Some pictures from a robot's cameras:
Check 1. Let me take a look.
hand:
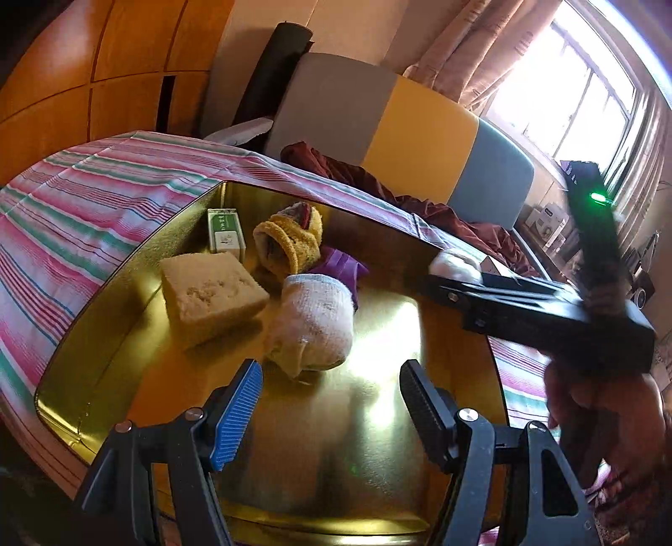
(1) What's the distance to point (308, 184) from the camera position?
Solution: Around 40.6 centimetres.
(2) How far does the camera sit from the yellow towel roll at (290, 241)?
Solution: Around 21.5 centimetres.
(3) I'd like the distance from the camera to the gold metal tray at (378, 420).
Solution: Around 17.1 centimetres.
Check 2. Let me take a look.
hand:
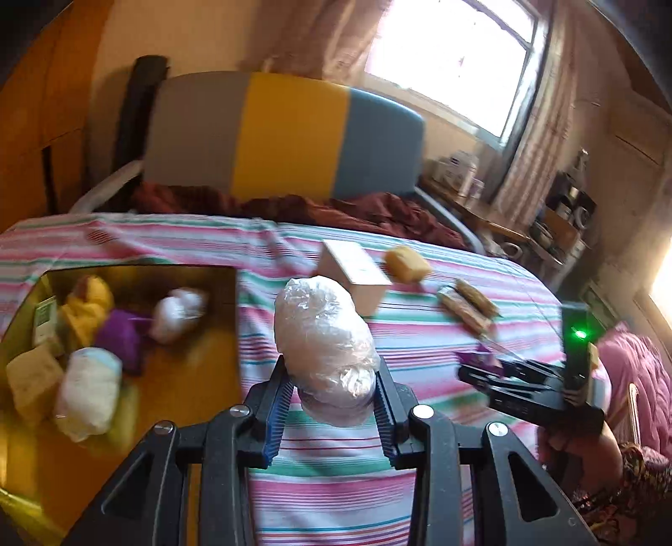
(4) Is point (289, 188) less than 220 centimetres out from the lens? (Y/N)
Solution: Y.
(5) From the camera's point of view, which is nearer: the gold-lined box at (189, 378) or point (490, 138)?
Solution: The gold-lined box at (189, 378).
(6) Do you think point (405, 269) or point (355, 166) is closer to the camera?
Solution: Point (405, 269).
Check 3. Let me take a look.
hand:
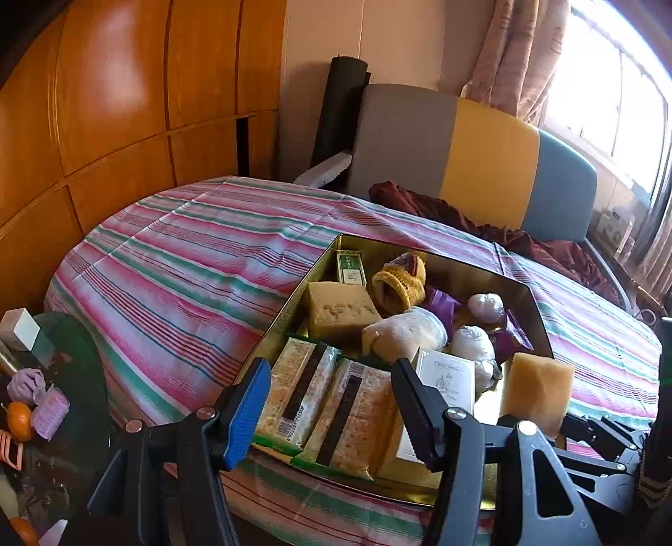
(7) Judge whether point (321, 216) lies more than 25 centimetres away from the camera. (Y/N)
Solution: Y.
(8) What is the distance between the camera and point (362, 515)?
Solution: Around 13.8 centimetres.
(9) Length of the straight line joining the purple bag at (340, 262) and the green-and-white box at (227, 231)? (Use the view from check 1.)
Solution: Around 10.6 centimetres.
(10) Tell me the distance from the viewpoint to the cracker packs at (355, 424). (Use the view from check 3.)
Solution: Around 16.9 centimetres.
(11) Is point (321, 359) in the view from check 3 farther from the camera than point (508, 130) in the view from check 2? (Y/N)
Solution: N.
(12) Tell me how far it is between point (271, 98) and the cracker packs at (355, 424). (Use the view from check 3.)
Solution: Around 140.6 centimetres.
